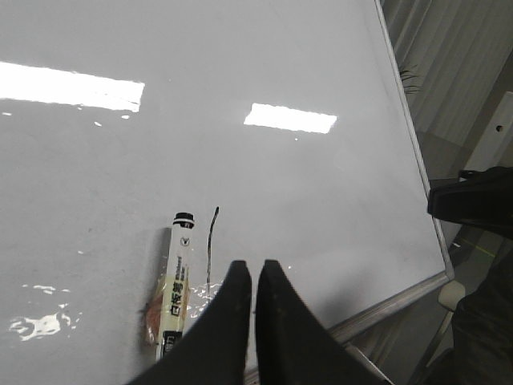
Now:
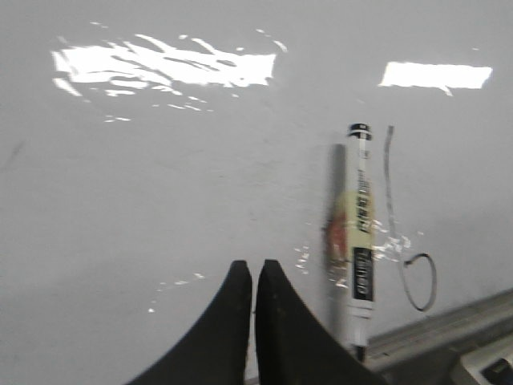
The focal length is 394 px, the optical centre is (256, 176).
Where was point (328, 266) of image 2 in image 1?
[141, 348]
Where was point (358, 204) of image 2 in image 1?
[174, 289]
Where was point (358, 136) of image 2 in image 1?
[182, 225]
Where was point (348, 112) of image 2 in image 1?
[179, 197]
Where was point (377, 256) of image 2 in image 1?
hidden
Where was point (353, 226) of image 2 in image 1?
[166, 310]
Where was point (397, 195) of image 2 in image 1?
[216, 270]
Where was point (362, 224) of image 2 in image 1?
[175, 308]
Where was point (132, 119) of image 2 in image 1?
out of view
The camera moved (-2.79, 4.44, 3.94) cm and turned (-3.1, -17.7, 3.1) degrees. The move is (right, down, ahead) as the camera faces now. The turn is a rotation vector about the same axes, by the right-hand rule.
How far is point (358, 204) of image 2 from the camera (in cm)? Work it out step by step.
Same point in image 1: (174, 289)
Lens distortion: small
Corrected for the turn = (174, 289) rotated by (3.1, 17.7, -3.1) degrees = (303, 266)
Disparity in y = 266 − 204 = 62 px
Pixels from centre = 266 − 176 = 90 px
Depth = (focal length × move down − pixels from centre × move ahead) ÷ disparity = (394 × 4.44 − 90 × 3.94) ÷ 62 = (1749.36 − 354.6) ÷ 62 = 1394.76 ÷ 62 = 22.5 cm
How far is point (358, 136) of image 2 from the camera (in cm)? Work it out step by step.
Same point in image 1: (182, 225)
Lens distortion: small
Corrected for the turn = (182, 225) rotated by (3.1, 17.7, -3.1) degrees = (307, 204)
Disparity in y = 204 − 136 = 68 px
Pixels from centre = 204 − 176 = 28 px
Depth = (focal length × move down − pixels from centre × move ahead) ÷ disparity = (394 × 4.44 − 28 × 3.94) ÷ 68 = (1749.36 − 110.32) ÷ 68 = 1639.04 ÷ 68 = 24.1 cm
